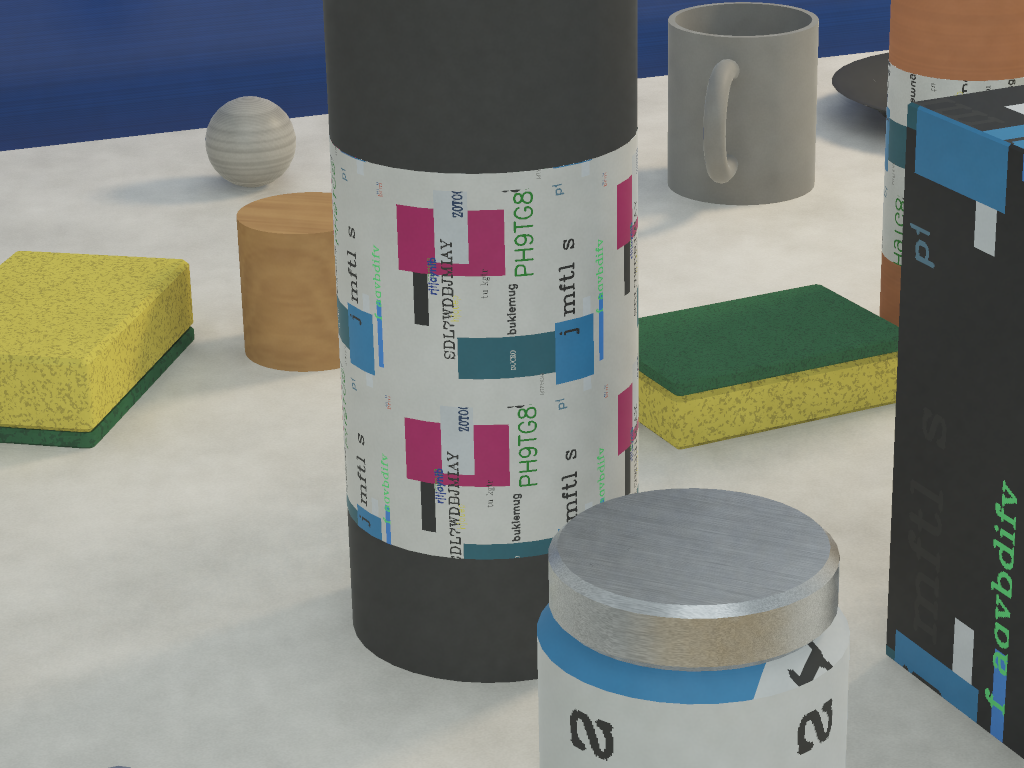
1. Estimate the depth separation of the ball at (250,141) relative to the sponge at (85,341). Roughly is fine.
26 cm
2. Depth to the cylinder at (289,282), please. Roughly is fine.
96 cm
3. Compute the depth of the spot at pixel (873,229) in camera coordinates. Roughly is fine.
112 cm
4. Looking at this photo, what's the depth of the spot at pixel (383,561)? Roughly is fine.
73 cm
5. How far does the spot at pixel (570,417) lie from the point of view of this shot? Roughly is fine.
71 cm
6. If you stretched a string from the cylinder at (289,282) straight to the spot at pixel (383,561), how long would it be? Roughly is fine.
24 cm
